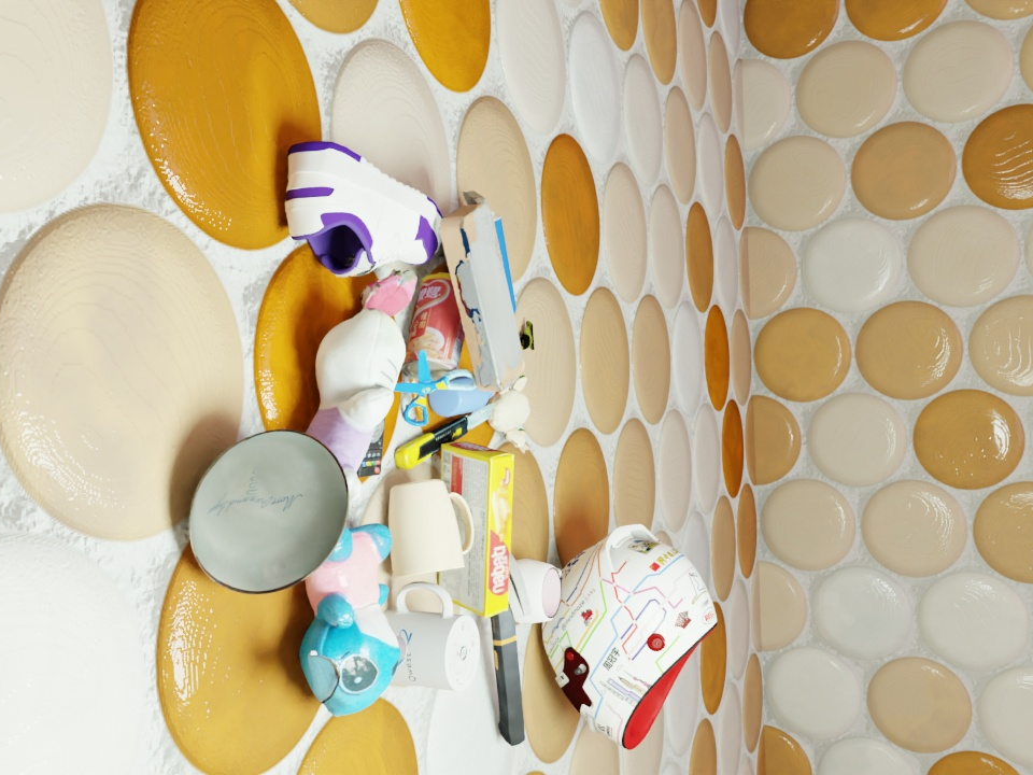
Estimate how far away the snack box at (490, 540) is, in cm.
121.1
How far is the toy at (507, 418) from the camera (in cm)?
139.0
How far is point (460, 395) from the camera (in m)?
1.257
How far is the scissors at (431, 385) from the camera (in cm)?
115.7
